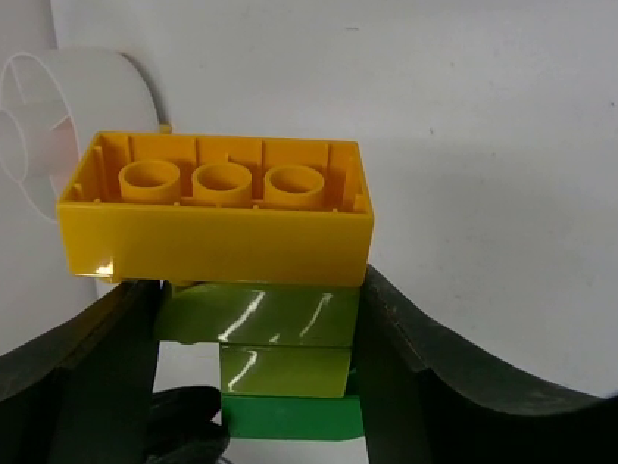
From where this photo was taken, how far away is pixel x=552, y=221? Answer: 12.1 in
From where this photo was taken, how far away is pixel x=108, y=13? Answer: 20.5 in
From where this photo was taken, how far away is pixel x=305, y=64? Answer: 15.2 in
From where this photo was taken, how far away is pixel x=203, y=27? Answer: 17.3 in
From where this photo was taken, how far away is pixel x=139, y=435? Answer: 4.8 in
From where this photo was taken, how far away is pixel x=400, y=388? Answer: 3.7 in
